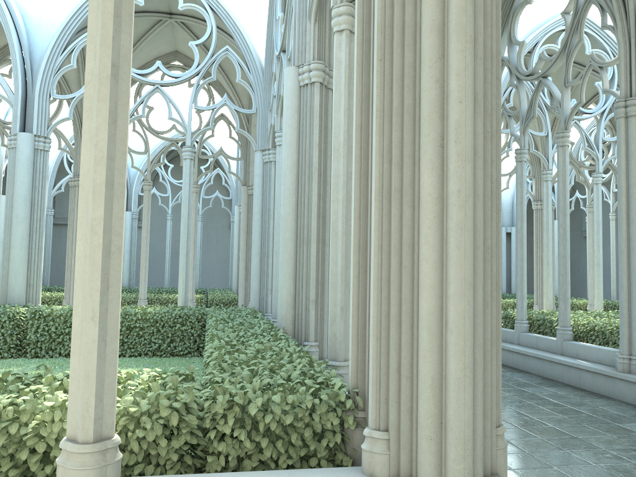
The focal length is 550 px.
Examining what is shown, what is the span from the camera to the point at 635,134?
7.46 meters

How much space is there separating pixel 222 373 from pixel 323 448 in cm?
111

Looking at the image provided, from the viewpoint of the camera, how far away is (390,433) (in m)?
2.67

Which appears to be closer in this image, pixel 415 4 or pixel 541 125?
pixel 415 4

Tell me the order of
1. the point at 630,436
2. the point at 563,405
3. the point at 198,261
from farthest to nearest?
the point at 198,261 → the point at 563,405 → the point at 630,436

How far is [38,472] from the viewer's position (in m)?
2.72

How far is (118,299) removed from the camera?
8.32 feet

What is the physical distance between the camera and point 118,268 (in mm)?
2542

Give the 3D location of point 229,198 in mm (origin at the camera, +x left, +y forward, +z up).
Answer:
(3870, 24081, 1751)

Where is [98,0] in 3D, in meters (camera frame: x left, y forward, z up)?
(1.02, 2.57, 1.11)

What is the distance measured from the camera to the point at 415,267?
2.68 meters

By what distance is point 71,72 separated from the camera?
1430cm

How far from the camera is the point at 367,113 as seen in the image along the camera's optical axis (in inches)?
127

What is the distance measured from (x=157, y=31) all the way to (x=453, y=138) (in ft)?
42.2

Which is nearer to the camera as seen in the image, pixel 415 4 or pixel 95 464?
pixel 95 464

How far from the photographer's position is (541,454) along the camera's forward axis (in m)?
4.94

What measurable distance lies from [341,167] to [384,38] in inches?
85.8

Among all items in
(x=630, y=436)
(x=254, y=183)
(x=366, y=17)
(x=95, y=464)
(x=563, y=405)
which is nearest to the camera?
(x=95, y=464)

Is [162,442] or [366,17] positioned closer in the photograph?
[162,442]

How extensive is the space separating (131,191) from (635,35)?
20041mm

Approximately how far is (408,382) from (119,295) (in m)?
1.43

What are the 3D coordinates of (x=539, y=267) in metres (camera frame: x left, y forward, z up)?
(-6.96, 17.30, -0.91)

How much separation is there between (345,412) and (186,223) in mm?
8263
